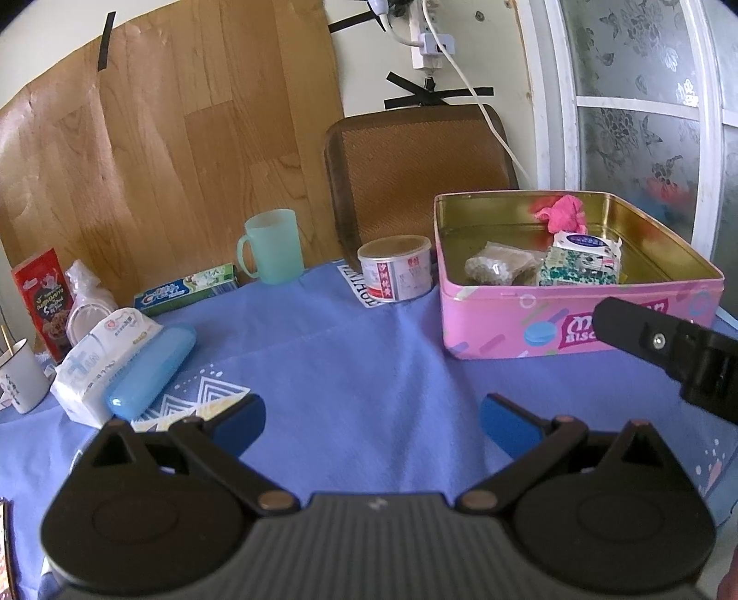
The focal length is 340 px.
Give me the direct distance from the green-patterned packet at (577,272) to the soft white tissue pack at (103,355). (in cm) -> 49 cm.
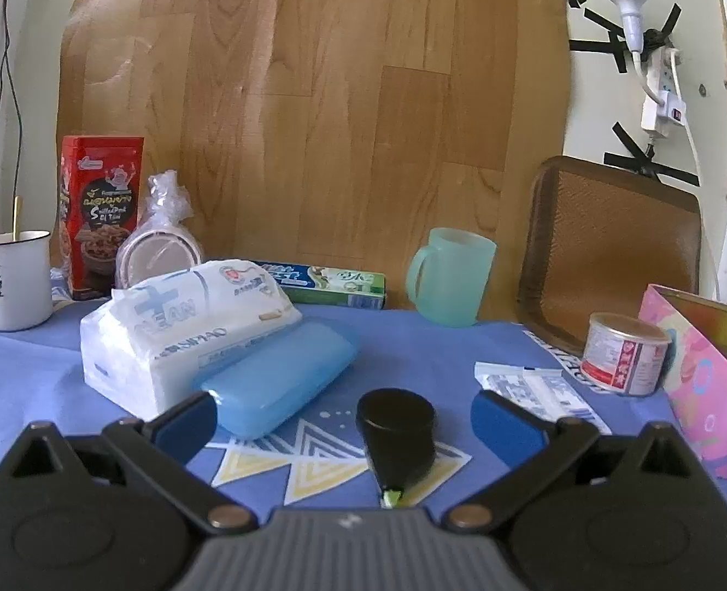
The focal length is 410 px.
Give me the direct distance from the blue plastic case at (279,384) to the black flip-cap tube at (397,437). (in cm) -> 7 cm.
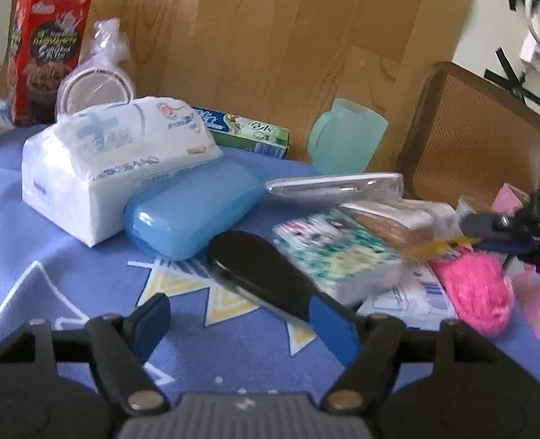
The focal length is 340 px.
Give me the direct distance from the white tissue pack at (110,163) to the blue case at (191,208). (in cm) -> 6 cm.
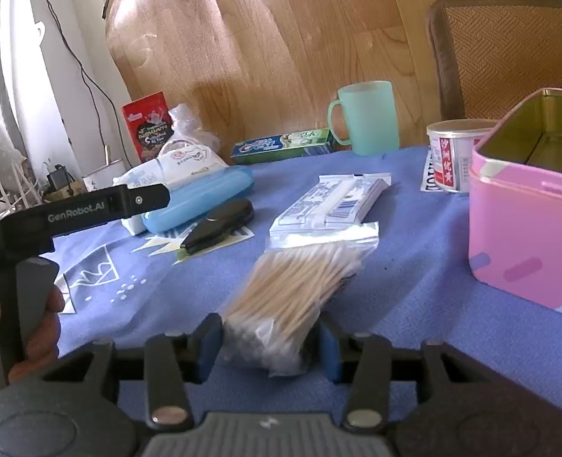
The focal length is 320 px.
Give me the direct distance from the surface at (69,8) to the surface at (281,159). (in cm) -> 84 cm.
